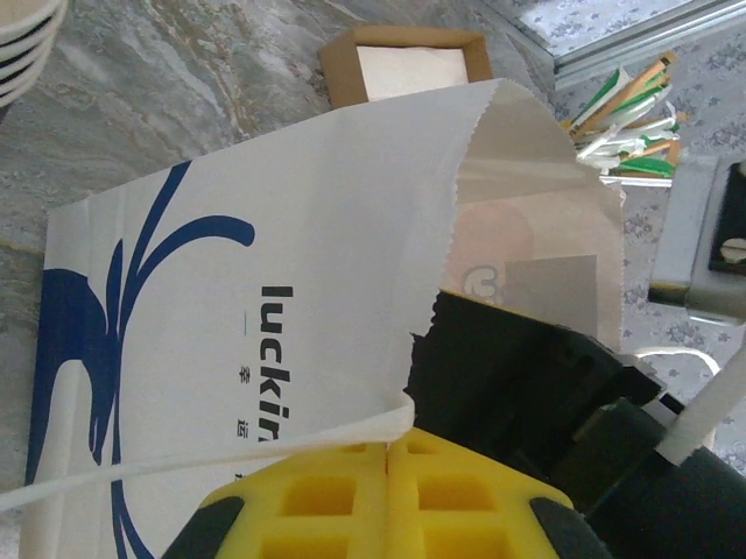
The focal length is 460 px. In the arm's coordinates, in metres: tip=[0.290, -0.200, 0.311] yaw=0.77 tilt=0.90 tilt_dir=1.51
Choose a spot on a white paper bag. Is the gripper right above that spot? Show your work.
White paper bag: at (237, 354)
Spot straight below the gripper: (90, 367)
Error right in the image ≈ -0.009 m (measured in the arm's xy plane; from this camera angle, the point appears right of the landing spot)
Error up in the image ≈ 0.018 m
Image right, in the arm's axes = (cos(yaw), sin(yaw)) = (cos(0.77), sin(0.77)) = (0.718, 0.696)
Image up, in the arm's axes = (-sin(yaw), cos(yaw)) = (-0.696, 0.718)
Move = error right × image right + error up × image up = -0.009 × (0.718, 0.696) + 0.018 × (-0.696, 0.718) = (-0.019, 0.007) m
Target = tip + move = (0.290, -0.200) + (-0.019, 0.007) = (0.271, -0.193) m
Length of the move = √((-0.019)² + 0.007²) = 0.02025 m
Lined up (within 0.02 m)? 0.02025 ≥ 0.02, so no
